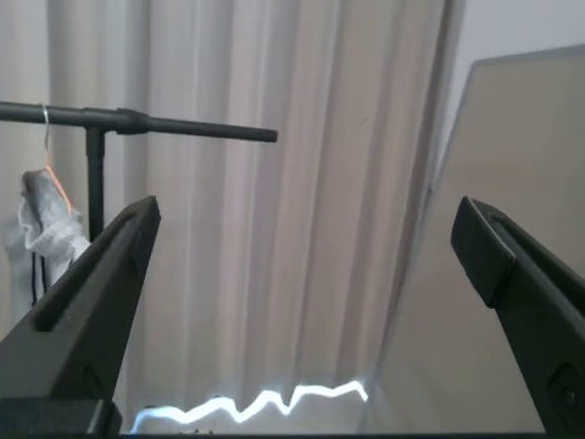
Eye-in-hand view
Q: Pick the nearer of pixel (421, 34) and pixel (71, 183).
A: Pixel (71, 183).
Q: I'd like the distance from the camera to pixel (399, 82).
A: 1.39m.
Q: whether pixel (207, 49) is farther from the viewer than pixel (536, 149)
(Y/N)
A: Y.
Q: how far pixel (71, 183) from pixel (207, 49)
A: 0.55m.
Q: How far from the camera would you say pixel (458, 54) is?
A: 1.36m.
